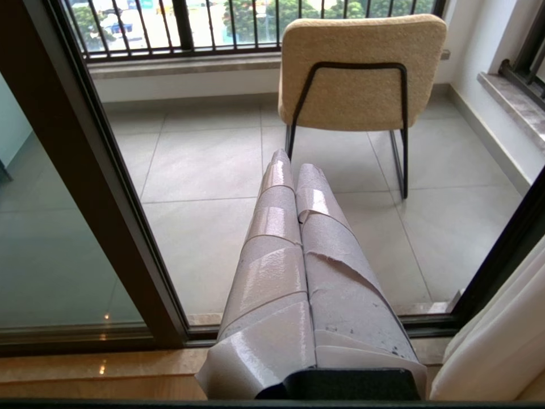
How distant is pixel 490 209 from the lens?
65.28 inches

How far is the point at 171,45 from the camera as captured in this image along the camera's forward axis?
2.156m

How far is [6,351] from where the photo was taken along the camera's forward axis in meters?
1.166

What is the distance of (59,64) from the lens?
1.768 ft

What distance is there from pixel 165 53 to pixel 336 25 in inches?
52.75

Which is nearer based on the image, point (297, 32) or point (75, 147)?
point (75, 147)

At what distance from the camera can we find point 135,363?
1154 millimetres

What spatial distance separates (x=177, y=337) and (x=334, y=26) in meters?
1.090

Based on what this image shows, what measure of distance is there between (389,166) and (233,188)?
2.616ft

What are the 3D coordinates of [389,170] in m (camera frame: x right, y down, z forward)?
(0.585, -0.170, 1.868)

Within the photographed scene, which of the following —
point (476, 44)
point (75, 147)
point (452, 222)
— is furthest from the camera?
point (476, 44)

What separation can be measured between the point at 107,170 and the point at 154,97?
1712mm

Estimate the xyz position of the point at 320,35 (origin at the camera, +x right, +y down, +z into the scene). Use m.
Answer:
(0.154, -0.543, 1.202)

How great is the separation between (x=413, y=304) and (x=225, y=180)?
100.9 centimetres

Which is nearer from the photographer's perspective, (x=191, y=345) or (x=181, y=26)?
(x=191, y=345)

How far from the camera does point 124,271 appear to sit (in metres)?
0.877

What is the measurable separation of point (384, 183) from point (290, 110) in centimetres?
62.5

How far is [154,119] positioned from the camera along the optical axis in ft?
7.264

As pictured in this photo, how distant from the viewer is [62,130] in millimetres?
599

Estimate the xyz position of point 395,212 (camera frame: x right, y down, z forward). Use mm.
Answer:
(546, 38, 1659)

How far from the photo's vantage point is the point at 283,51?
4.183 ft

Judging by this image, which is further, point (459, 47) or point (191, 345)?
point (459, 47)

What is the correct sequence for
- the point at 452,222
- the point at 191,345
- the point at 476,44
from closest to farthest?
the point at 191,345 < the point at 452,222 < the point at 476,44
